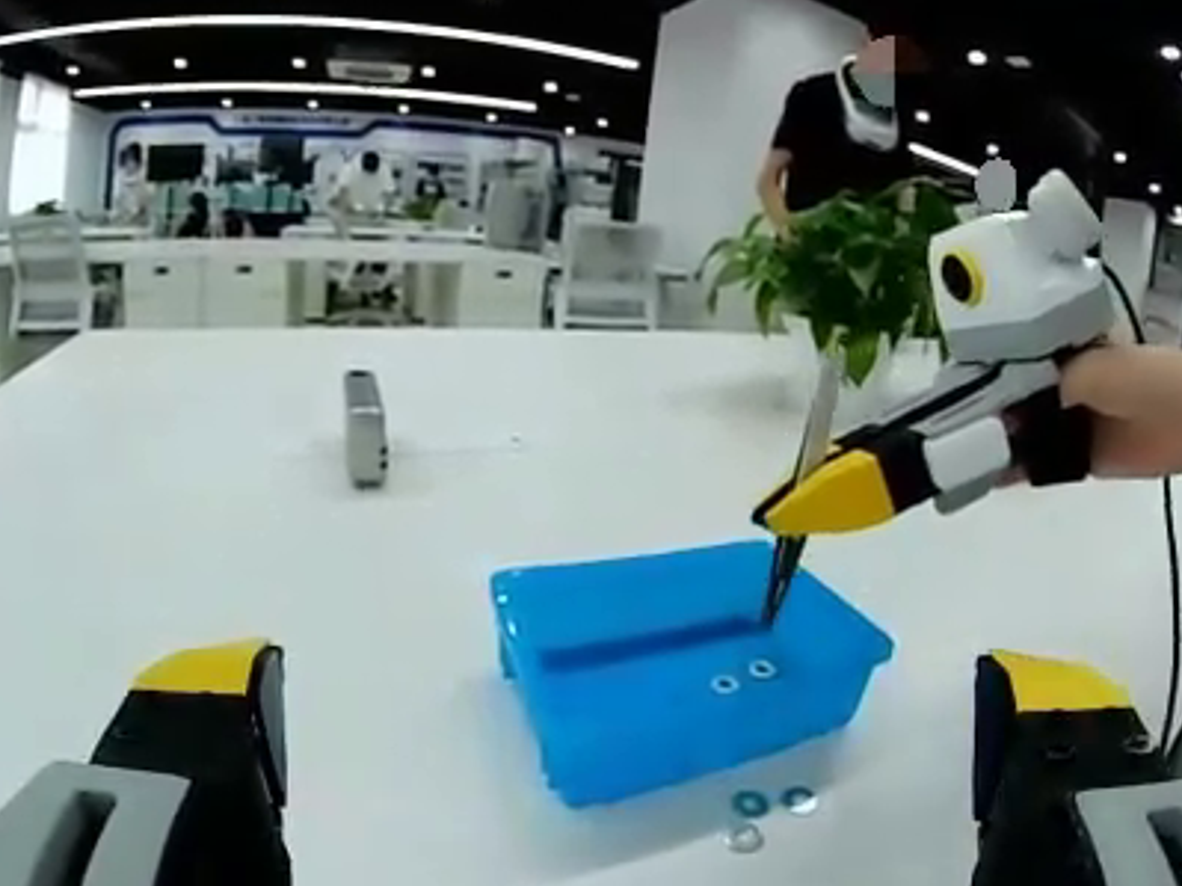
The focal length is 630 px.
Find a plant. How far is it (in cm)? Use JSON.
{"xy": [848, 265], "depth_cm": 70.0}
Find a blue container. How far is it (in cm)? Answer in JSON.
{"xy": [650, 677], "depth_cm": 29.3}
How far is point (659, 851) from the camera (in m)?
0.185
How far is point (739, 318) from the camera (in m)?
2.831
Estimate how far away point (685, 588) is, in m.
0.329
